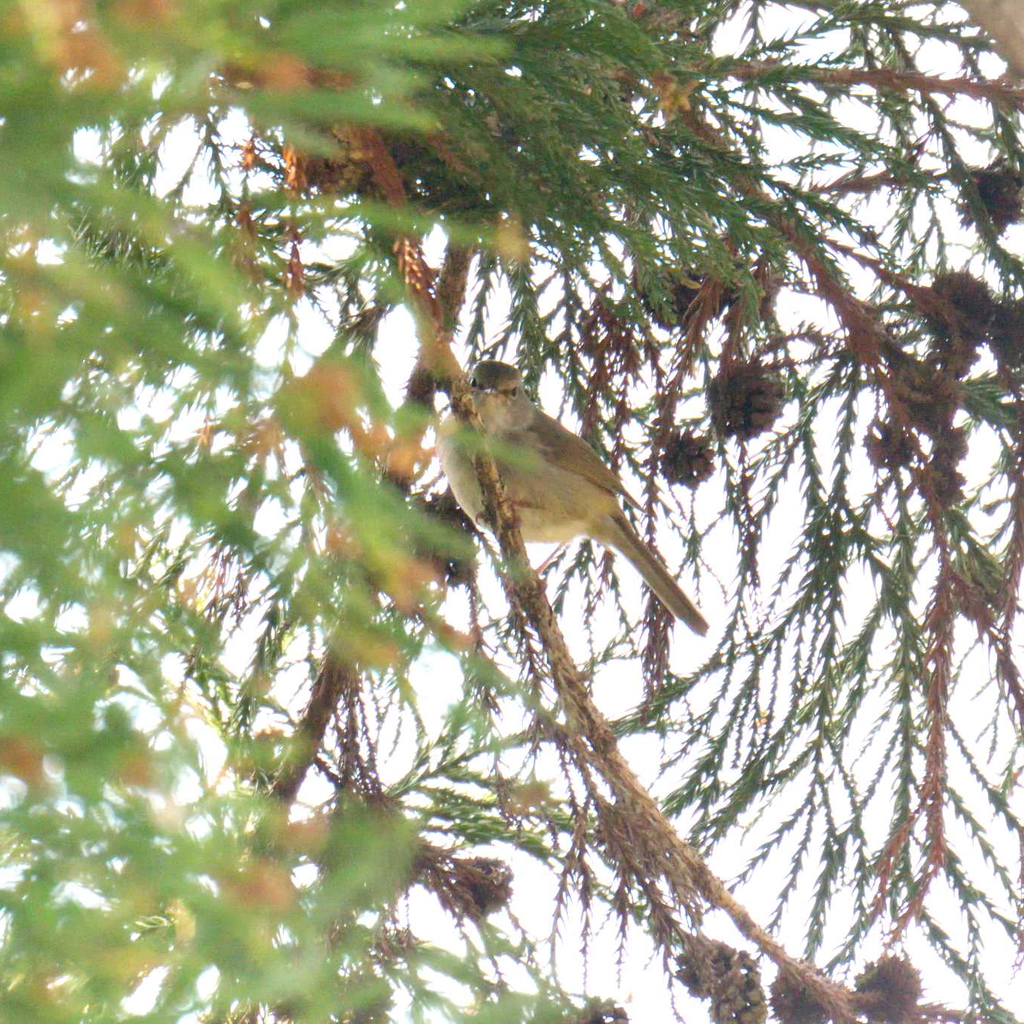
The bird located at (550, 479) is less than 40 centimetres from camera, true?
no
